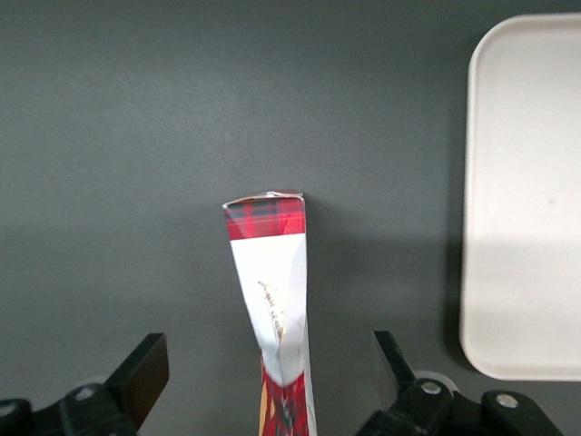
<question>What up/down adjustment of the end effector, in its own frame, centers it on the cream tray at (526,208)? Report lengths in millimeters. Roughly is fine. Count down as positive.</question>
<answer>-45</answer>
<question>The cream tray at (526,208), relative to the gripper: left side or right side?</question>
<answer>right</answer>
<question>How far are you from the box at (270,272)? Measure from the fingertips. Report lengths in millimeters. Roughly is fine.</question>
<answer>29</answer>
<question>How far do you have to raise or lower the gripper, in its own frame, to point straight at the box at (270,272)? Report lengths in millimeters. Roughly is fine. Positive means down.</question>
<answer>-27</answer>
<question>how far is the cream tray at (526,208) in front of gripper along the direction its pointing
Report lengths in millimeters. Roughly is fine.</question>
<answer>110</answer>
